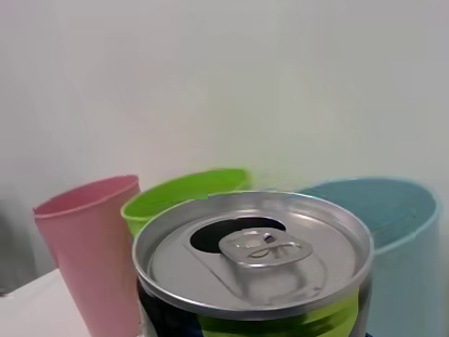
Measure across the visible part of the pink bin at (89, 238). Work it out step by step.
Real size ≈ 22.8 cm
Opposite edges: (85, 324), (86, 184)
Size in pixels = sqrt((86 - 85)^2 + (324 - 184)^2) = 140 px
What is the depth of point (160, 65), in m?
0.640
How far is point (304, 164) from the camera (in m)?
0.529
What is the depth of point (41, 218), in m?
0.584
